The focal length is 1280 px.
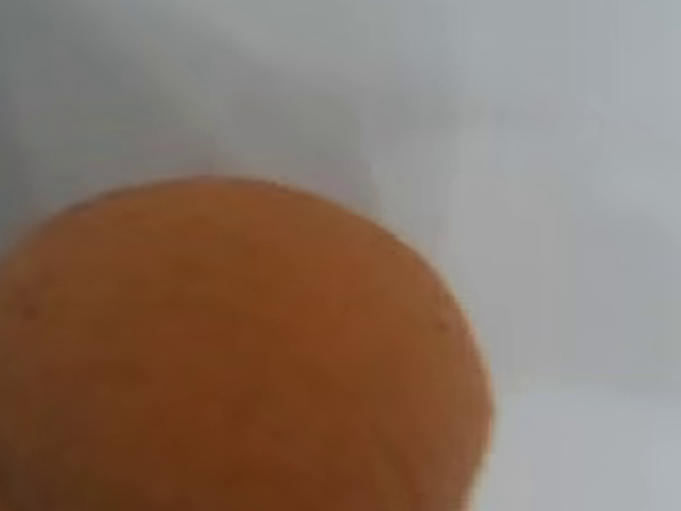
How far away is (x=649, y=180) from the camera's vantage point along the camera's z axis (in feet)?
0.541

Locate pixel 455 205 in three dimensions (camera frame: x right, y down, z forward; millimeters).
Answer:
(15, -6, 167)

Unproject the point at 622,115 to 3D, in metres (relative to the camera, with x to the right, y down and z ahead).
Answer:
(0.034, -0.017, 0.163)

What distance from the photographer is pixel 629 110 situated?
16.3 cm

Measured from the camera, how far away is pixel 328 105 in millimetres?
165

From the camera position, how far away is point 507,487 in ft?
0.573

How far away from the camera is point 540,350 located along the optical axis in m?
0.170

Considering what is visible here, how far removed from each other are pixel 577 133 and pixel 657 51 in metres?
0.013

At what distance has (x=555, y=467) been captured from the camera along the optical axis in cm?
17.4

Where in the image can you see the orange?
(215, 452)

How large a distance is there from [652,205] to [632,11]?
0.024 meters

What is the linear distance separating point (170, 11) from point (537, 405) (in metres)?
0.070

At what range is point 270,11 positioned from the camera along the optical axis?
163 mm

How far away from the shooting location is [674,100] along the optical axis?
162 millimetres

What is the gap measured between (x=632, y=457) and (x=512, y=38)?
0.189 ft
